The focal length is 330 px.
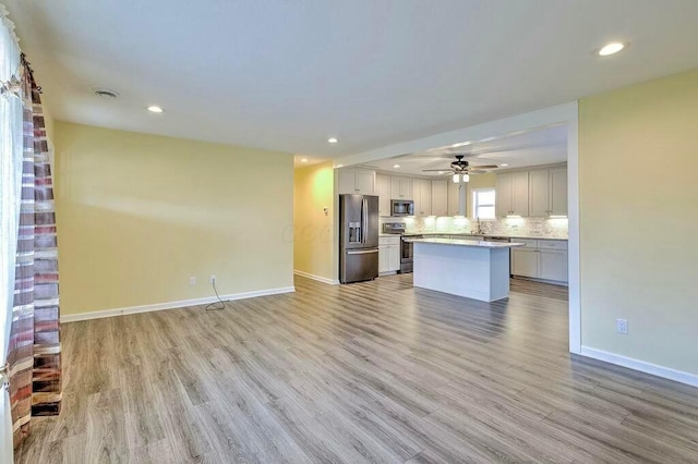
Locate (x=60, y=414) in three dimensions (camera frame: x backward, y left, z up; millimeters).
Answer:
(-2283, 2003, -1269)

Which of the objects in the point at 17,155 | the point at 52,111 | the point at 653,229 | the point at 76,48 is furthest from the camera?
the point at 52,111

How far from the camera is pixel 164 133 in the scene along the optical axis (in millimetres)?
4750

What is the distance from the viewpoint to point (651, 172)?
9.41ft

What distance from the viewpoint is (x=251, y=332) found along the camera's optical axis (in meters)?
3.95

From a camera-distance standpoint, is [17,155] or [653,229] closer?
[17,155]

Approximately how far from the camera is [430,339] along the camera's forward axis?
12.1 feet

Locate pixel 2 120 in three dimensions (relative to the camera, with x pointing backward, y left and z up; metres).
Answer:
(-1.70, 1.79, 0.58)

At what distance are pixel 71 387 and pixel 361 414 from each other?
92.5 inches

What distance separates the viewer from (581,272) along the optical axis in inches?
130

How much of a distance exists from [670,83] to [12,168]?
479cm

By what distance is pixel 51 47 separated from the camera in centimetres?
235

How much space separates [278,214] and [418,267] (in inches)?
113

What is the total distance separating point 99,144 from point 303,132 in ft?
9.06

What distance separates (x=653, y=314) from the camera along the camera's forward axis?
288 centimetres

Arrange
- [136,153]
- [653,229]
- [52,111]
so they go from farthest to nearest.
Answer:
1. [136,153]
2. [52,111]
3. [653,229]

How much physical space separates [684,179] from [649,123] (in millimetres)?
553

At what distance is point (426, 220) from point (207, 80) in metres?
7.19

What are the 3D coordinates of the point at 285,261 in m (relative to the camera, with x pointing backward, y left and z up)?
(-6.15, 1.19, -0.56)

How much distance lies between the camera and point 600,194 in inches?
124

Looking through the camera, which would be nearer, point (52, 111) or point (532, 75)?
point (532, 75)

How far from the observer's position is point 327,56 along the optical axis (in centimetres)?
245

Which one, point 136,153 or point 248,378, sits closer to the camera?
point 248,378
